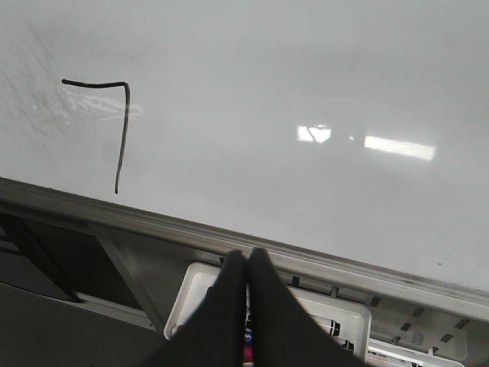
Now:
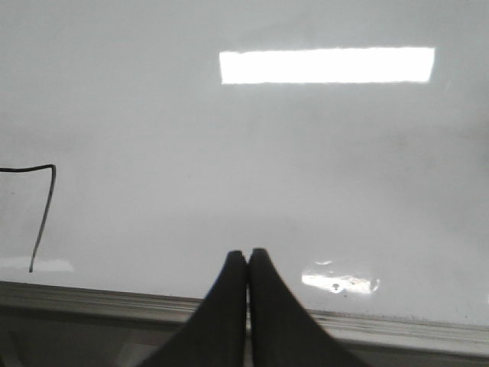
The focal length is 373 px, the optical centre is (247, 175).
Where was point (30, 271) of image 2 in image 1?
[116, 192]
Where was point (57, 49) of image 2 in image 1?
out of view
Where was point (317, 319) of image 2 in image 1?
[401, 281]
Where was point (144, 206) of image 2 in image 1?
[223, 141]
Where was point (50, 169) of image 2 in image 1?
[122, 87]
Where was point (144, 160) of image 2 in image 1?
[223, 86]
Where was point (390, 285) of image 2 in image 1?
out of view
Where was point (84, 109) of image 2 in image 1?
[154, 15]
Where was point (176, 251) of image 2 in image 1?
[257, 192]
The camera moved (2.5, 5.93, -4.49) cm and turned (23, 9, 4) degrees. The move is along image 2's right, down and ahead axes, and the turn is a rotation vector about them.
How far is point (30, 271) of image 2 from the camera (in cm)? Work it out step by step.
Same point in image 1: (116, 192)
Lens distortion: small
Corrected for the turn = (116, 192) rotated by (-23, -9, -4) degrees = (32, 376)
Parallax in y = 376 - 271 = 105 px
Pixels from centre = 376 - 175 = 201 px
Depth = (focal length · move down - pixels from centre · move ahead) / parallax = (373 · 5.93 - 201 · (-4.49)) / 105 = (2211.89 - (-902.49)) / 105 = 3114.38 / 105 = 29.7 cm
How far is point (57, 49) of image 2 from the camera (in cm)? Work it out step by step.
Same point in image 1: out of view, so can't triangulate
Depth by eye ≈ 33.6 cm
